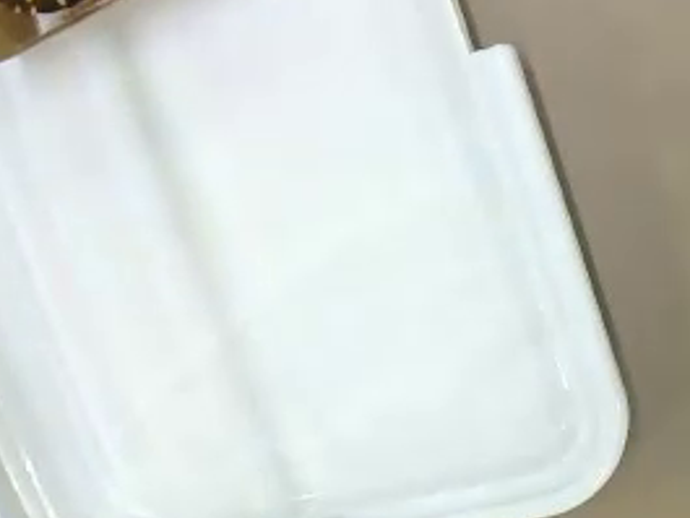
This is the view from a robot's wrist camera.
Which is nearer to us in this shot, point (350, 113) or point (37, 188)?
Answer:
Point (350, 113) is closest.
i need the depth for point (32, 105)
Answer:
It's about 42.4cm away.
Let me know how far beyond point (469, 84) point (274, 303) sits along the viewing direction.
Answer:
Looks like 6.6cm.
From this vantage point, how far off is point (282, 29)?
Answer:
It's about 37.2cm away.
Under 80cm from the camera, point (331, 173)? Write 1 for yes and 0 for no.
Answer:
1
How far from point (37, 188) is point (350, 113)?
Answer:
16.2cm or so.
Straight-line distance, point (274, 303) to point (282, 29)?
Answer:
That's roughly 11.3cm.
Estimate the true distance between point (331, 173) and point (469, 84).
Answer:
About 7.2cm apart.
